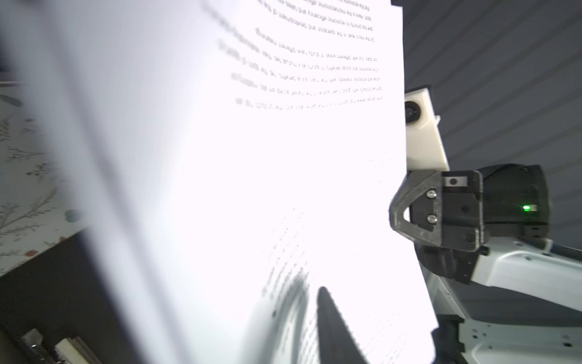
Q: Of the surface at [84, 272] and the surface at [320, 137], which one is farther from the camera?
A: The surface at [84, 272].
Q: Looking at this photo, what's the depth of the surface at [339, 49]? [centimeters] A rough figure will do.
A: About 11 cm.
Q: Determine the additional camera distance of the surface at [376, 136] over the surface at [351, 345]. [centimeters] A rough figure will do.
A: About 8 cm.
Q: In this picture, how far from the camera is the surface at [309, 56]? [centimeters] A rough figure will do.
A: About 9 cm.
